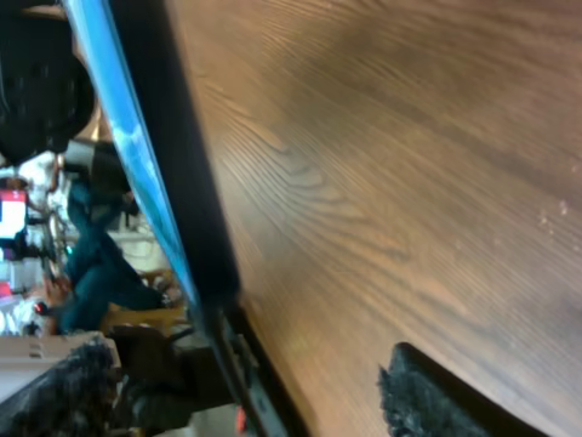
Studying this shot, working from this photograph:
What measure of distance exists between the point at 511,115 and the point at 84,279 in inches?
74.29

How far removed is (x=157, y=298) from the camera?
2045 millimetres

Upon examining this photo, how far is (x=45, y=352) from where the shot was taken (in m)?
0.302

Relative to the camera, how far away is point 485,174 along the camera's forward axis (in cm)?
25.3

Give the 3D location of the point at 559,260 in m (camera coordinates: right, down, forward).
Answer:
(0.142, 0.022, 0.220)

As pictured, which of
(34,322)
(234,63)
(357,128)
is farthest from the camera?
(34,322)

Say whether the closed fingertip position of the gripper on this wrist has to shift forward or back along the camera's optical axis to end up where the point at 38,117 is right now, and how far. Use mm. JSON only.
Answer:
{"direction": "forward", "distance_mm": 99}

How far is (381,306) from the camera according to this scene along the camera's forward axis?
0.313m

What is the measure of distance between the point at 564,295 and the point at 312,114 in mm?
254

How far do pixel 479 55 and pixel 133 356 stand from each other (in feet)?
1.184

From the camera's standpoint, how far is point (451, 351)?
10.46 inches

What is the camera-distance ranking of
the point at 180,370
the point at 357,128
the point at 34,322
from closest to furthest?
the point at 357,128 < the point at 180,370 < the point at 34,322

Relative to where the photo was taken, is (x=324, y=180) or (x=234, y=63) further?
(x=234, y=63)

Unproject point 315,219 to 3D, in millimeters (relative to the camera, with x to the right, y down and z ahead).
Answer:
(23, 0, 380)

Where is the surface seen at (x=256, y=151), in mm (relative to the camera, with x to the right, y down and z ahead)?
(-42, -81, 470)

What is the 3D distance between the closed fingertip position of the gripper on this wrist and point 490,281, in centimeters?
20.1

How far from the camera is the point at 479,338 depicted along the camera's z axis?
9.91 inches

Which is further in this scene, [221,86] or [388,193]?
[221,86]

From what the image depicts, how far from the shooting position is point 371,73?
33.0 cm

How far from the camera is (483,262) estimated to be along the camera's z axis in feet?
0.827

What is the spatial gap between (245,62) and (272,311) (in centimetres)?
31.2

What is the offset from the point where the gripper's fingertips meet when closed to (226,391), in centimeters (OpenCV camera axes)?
(-5.7, 13.8, 29.4)

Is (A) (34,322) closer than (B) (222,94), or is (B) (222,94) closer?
(B) (222,94)

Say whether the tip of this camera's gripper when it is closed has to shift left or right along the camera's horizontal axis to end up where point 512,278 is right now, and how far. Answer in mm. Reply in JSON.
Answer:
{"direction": "right", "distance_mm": 136}

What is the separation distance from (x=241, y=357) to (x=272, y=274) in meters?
0.099

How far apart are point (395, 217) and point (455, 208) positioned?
0.048 meters

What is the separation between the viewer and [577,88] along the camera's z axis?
0.217 m
